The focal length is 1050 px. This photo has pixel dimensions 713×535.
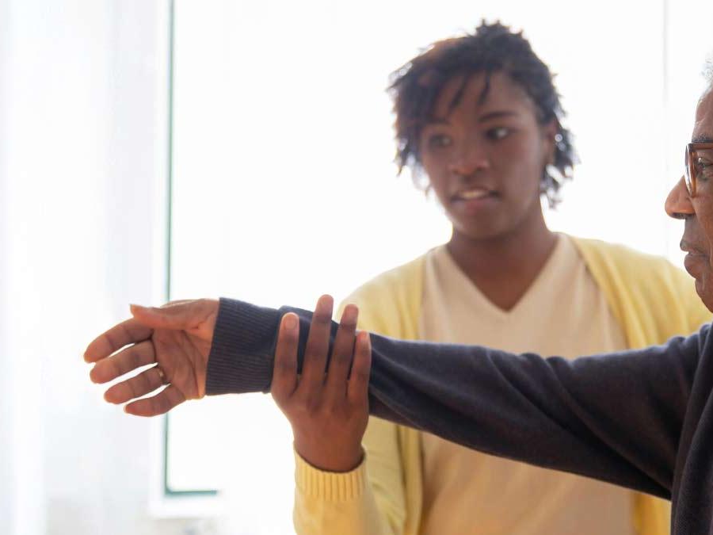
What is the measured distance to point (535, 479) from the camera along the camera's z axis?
1.51 m

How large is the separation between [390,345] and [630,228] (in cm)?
121

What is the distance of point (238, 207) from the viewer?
224 centimetres

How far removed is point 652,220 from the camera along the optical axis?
2386mm

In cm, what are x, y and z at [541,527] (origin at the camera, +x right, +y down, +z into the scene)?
(26, 37, 148)

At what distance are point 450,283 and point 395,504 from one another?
0.37m

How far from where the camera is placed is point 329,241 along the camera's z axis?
2279mm

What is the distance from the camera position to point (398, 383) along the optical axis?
1311mm

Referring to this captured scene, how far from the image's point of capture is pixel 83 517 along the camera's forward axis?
2.17 m

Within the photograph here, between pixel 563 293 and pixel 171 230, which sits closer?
pixel 563 293

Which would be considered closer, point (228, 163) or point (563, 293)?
point (563, 293)

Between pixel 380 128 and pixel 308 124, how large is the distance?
0.16 meters

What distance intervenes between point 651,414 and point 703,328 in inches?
5.0

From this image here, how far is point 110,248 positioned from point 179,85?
1.33 ft

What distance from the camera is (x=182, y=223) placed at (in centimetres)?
229

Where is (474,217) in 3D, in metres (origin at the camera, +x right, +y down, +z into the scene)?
(0.18, -0.08, 1.63)

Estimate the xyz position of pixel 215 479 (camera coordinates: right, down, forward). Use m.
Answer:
(-0.31, 0.46, 2.26)

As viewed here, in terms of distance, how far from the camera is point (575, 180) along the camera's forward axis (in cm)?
237

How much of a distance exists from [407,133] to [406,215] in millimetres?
614

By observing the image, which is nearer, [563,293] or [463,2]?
[563,293]

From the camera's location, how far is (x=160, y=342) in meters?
1.31
